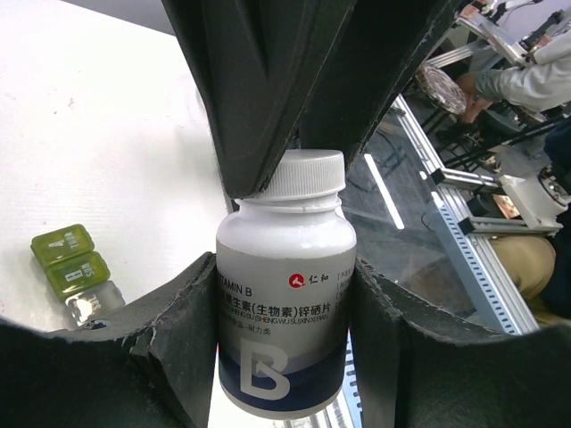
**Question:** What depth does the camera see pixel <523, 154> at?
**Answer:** 319.1 centimetres

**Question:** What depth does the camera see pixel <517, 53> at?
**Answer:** 226.9 centimetres

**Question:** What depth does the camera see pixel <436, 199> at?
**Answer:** 71.2 centimetres

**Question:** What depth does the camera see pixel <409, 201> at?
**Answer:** 65.8 centimetres

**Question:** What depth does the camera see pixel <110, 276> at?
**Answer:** 29.7 centimetres

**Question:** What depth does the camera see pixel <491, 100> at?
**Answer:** 254.8 centimetres

